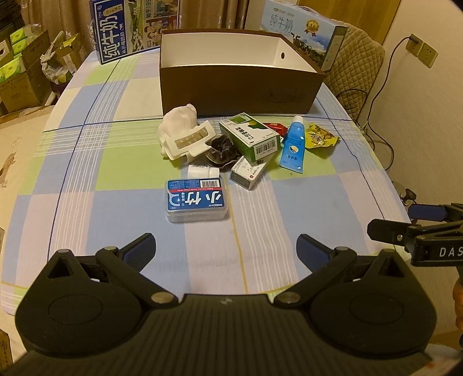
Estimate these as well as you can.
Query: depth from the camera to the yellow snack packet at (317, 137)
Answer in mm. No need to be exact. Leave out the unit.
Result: 418
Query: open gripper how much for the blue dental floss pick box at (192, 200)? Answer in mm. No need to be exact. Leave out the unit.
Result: 81
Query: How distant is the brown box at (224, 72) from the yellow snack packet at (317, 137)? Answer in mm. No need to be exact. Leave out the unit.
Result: 230
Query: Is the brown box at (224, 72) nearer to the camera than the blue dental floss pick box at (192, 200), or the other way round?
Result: blue dental floss pick box
